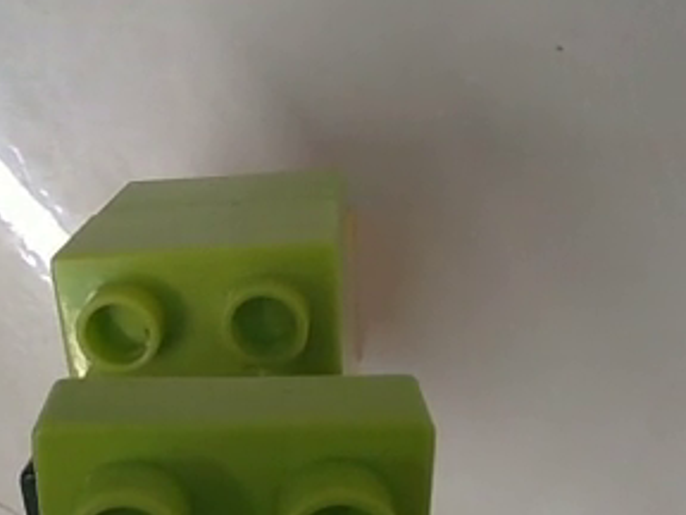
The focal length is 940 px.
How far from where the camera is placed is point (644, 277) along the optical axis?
180 mm

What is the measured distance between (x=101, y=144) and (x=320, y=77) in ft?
0.139

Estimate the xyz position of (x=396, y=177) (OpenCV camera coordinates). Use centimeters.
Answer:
(0.9, -1.4, 17.6)

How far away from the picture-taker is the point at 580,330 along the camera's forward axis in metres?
0.184

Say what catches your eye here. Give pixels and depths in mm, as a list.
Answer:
- white counter (610,153): 174 mm

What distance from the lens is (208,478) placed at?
0.073 meters

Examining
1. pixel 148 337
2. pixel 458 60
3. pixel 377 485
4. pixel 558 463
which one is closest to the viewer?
pixel 377 485

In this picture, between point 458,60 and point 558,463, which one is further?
point 558,463

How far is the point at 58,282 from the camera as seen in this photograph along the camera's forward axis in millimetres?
101

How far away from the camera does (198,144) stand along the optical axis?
175 millimetres

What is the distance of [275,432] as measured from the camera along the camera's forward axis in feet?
0.239

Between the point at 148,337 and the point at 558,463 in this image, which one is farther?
the point at 558,463

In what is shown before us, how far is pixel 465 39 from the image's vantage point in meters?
0.169

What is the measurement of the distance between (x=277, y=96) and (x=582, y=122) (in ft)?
0.175

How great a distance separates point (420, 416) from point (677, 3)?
0.382 feet

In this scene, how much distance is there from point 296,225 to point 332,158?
67mm

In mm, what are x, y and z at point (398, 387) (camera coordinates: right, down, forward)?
(5, 11, 80)

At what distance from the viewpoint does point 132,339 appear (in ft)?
0.339
